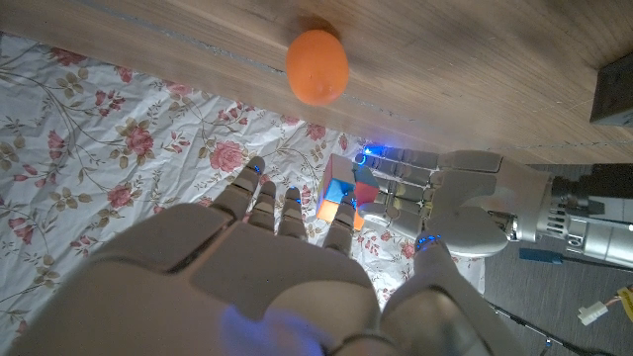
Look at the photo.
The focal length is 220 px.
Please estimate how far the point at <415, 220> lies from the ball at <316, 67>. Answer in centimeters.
17.4
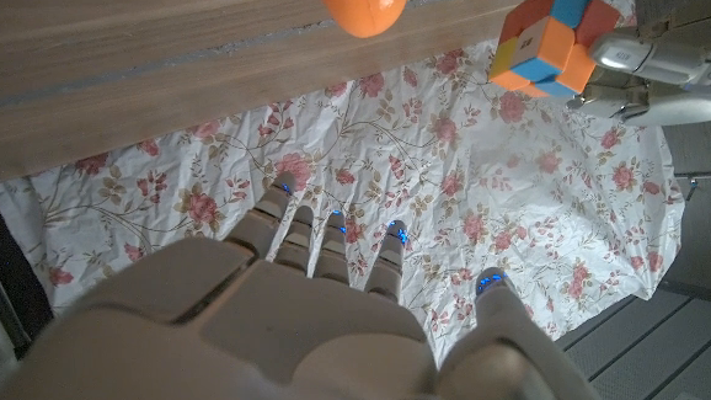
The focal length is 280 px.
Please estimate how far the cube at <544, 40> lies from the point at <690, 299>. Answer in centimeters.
258.5
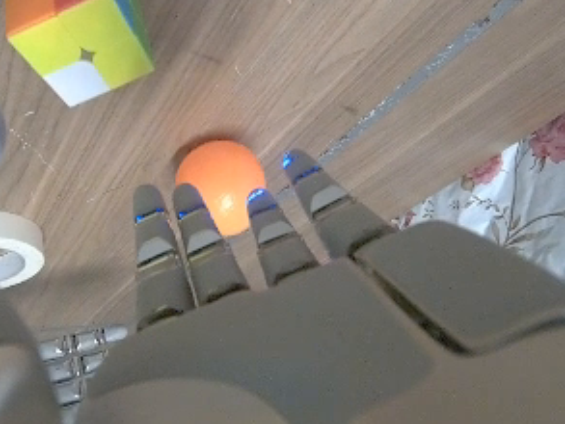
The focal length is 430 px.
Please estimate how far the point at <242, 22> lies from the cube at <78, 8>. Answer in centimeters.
12.1
